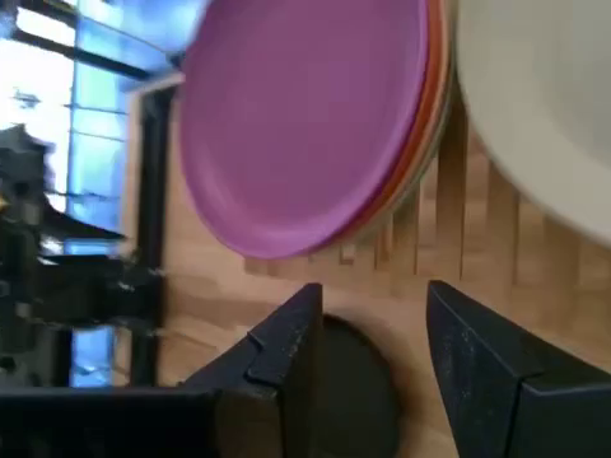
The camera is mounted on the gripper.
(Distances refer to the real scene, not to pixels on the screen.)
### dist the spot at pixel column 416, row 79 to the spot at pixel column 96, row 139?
around 311.6cm

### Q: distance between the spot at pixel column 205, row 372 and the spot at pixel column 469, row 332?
around 4.7cm

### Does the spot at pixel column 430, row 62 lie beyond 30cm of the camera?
no

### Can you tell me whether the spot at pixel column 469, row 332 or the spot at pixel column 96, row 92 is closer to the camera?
the spot at pixel column 469, row 332

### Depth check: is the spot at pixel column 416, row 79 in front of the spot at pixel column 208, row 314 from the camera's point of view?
yes

